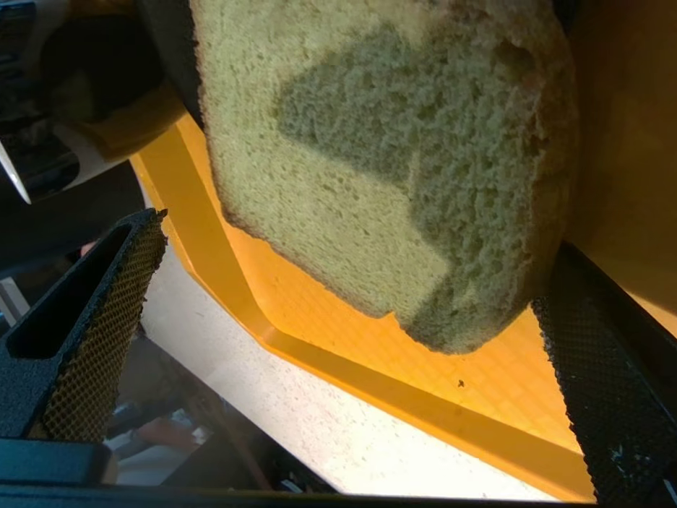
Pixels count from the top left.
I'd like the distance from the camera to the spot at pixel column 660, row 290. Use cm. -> Approximately 11.4 cm
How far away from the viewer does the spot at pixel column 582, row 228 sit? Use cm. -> Approximately 12.2 cm
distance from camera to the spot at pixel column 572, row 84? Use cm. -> Approximately 8.8 cm
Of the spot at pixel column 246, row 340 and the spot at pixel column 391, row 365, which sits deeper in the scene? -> The spot at pixel column 246, row 340
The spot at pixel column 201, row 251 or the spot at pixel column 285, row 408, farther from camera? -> The spot at pixel column 285, row 408
